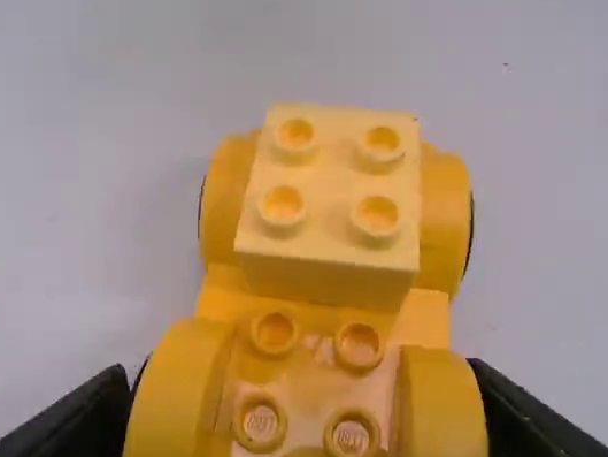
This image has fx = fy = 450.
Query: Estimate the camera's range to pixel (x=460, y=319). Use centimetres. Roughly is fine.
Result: 11 cm
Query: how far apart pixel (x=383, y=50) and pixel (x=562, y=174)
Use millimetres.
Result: 74 mm
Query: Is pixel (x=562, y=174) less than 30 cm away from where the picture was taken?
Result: Yes
